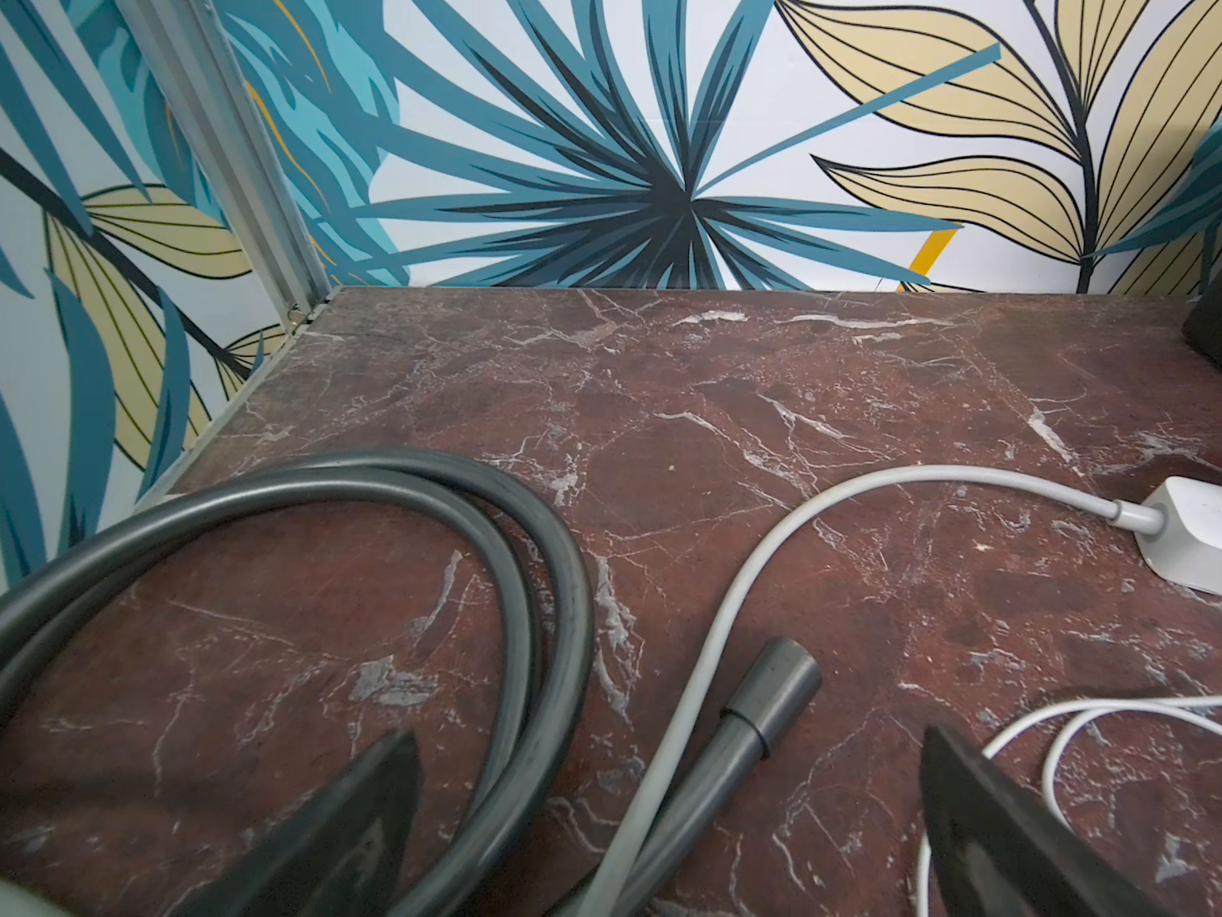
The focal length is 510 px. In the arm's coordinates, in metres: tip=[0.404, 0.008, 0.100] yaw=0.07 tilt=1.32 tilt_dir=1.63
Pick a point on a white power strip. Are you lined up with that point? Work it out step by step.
White power strip: pixel (1218, 549)
Where the gripper would land if it went straight down: (653, 849)
Error right in the picture: about 0.230 m
Error up in the picture: about 0.096 m
Picture right, in the arm's axes = (cos(yaw), sin(yaw)) = (cos(0.07), sin(0.07)) = (0.998, 0.070)
Picture up, in the arm's axes = (-sin(yaw), cos(yaw)) = (-0.070, 0.998)
Move = error right * picture right + error up * picture up = 0.230 * (0.998, 0.070) + 0.096 * (-0.070, 0.998) = (0.223, 0.112) m
New position = tip + move = (0.404, 0.008) + (0.223, 0.112) = (0.627, 0.120) m
Length of the move = sqrt(0.223^2 + 0.112^2) = 0.250 m
Lined up (within 0.02 m)? 0.250 >= 0.02, so no
